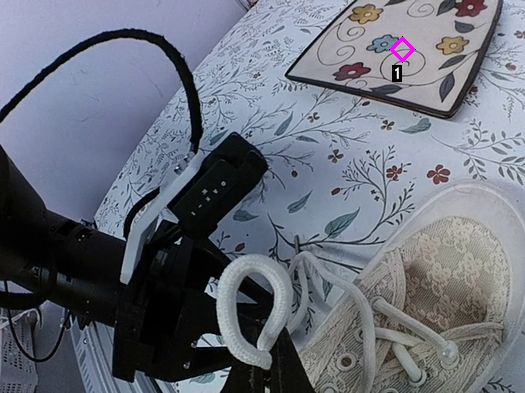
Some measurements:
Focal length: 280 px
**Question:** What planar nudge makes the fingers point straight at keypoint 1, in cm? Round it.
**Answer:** 14 cm to the right, then 12 cm up

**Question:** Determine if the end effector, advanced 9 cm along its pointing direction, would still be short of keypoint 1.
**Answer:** yep

